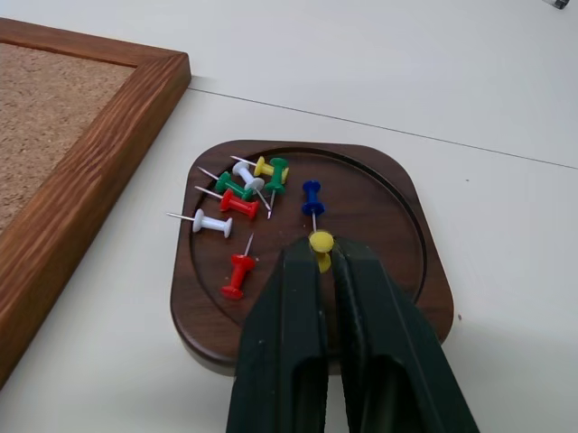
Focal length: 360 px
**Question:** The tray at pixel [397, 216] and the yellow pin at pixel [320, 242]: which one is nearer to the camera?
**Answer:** The yellow pin.

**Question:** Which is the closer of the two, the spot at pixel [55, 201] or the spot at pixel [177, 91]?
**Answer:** The spot at pixel [55, 201].

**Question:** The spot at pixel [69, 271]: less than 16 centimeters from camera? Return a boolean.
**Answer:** True

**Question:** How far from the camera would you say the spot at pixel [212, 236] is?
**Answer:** About 13.3 centimeters.

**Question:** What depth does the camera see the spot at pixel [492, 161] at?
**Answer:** About 18.6 centimeters.

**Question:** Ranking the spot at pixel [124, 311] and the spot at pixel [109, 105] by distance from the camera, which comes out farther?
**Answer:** The spot at pixel [109, 105].

